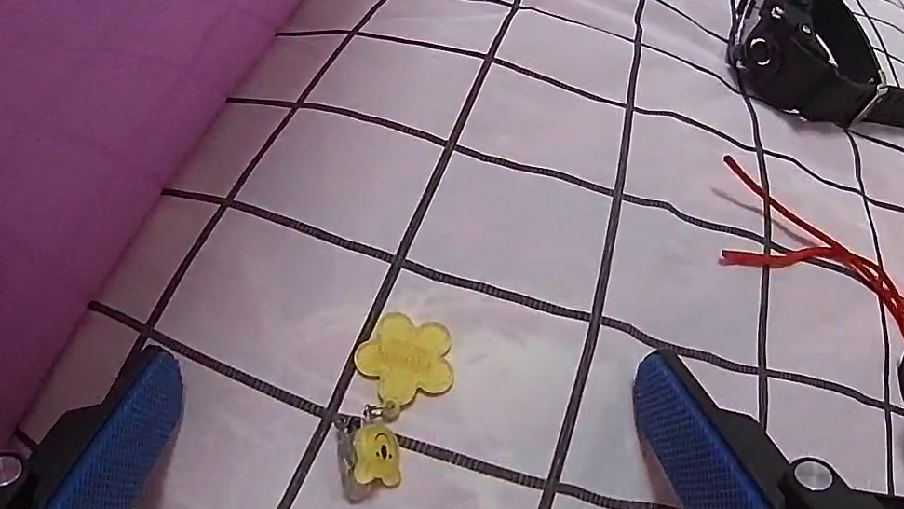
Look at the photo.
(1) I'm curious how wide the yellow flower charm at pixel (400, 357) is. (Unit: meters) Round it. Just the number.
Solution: 0.02
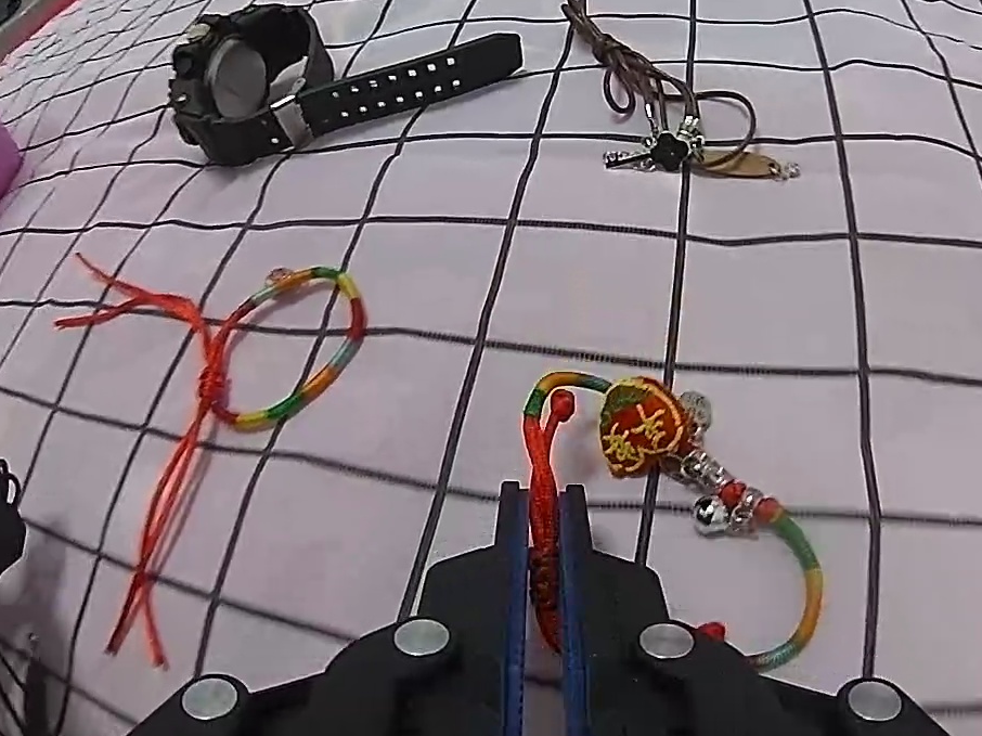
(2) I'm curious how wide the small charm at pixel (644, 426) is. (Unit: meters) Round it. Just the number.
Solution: 0.02
